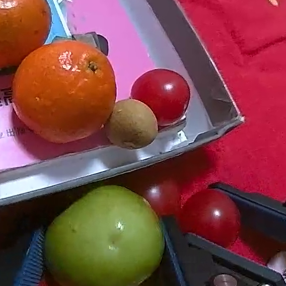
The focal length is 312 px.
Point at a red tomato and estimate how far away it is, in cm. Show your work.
Position in the image: (160, 96)
Opposite edges: (144, 73), (184, 117)
Size in pixels = sqrt((184 - 144)**2 + (117 - 73)**2) = 59 px
Real size ~ 2.9 cm
Depth = focal length * real size / size in pixels = 312 * 2.9 / 59 = 15.3 cm
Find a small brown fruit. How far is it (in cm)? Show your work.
Position in the image: (133, 123)
Opposite edges: (122, 147), (143, 103)
Size in pixels = sqrt((143 - 122)**2 + (147 - 103)**2) = 49 px
Real size ~ 2.2 cm
Depth = focal length * real size / size in pixels = 312 * 2.2 / 49 = 14.0 cm
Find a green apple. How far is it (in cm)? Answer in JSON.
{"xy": [104, 242], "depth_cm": 8.9}
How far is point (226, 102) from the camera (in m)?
0.15
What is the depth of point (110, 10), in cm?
19.1
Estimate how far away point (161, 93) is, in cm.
14.4
